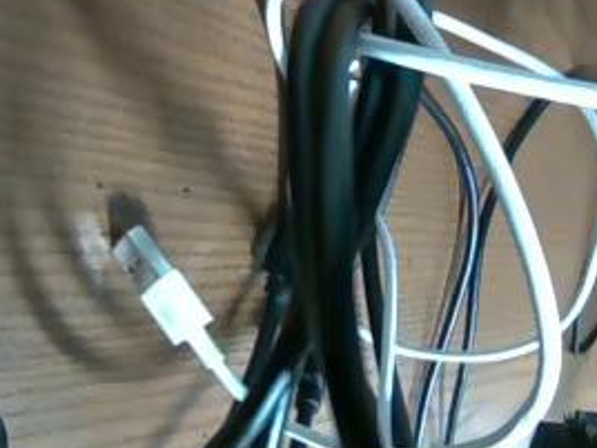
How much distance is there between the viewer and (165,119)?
162 millimetres

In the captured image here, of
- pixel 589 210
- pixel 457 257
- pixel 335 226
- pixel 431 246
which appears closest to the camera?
pixel 335 226

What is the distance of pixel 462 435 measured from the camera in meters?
0.39

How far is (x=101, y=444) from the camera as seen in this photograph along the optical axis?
0.18 meters

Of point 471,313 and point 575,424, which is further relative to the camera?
point 471,313

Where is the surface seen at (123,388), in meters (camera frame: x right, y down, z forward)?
(-0.044, 0.041, 0.180)

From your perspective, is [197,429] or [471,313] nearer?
[197,429]

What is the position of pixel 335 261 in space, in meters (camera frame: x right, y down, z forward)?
(0.004, 0.004, 0.087)

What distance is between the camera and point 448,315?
1.065 feet

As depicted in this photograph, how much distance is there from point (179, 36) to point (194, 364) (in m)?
0.09

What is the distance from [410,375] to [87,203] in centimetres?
19.9

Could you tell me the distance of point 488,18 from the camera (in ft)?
0.88

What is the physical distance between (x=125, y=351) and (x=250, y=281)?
4.4 cm

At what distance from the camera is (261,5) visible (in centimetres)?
17.5

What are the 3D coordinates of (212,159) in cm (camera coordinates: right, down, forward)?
(-2.1, -1.6, 17.8)

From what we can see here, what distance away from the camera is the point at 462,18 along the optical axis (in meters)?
0.25

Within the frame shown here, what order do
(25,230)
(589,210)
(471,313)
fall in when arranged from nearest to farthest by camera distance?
1. (25,230)
2. (471,313)
3. (589,210)

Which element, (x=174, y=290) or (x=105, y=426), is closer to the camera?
(x=174, y=290)

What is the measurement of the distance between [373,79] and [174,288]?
7.7cm

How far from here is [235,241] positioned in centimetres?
19.5

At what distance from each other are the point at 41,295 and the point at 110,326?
0.02 metres

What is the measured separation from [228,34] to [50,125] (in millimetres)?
51

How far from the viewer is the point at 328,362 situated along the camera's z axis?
0.283 feet
